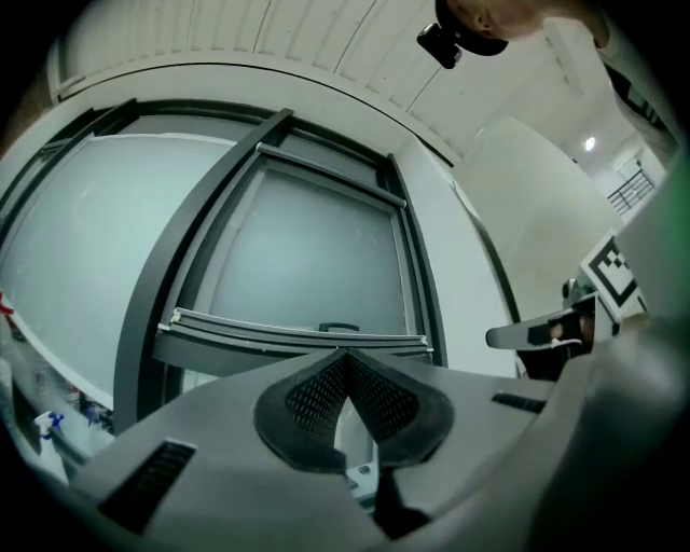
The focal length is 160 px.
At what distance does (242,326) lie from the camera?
0.351 m

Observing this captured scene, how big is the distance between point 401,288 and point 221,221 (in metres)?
0.744

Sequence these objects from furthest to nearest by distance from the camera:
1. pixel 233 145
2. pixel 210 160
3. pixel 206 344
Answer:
pixel 233 145
pixel 210 160
pixel 206 344

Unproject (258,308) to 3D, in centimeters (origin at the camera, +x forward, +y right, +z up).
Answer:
(43.2, -25.3, -10.3)

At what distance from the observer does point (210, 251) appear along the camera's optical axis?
15.89 inches

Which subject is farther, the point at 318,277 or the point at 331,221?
the point at 331,221

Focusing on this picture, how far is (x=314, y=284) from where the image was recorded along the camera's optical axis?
0.542 meters

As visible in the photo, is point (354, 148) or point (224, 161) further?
point (354, 148)

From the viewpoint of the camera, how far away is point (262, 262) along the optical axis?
49.3 cm

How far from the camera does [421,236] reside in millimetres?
772

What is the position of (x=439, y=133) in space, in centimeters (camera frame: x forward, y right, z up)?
(120.8, 95.0, 142.8)

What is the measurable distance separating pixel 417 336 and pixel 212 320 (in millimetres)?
638

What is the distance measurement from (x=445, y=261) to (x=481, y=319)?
0.282 metres

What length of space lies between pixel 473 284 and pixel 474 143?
1895 mm

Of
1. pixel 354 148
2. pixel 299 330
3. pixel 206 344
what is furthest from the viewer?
pixel 354 148

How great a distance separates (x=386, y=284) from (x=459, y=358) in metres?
0.405

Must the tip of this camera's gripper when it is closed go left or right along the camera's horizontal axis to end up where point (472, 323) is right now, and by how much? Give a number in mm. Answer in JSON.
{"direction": "right", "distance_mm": 426}

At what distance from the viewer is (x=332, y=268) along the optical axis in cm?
59.8

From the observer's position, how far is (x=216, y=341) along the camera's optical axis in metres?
0.293

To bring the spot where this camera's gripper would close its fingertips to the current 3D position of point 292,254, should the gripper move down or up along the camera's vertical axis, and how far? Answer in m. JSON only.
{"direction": "up", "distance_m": 0.118}

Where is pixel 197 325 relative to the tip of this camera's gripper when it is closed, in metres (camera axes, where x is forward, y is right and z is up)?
(0.178, -0.346, -0.065)

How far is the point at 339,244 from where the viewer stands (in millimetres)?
663

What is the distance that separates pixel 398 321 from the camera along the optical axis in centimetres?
62.7

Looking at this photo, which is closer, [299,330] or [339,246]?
[299,330]

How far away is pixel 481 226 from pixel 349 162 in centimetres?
109.9

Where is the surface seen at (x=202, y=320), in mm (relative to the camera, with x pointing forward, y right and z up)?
(300, -335, -111)

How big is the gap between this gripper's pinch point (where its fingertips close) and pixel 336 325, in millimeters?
388
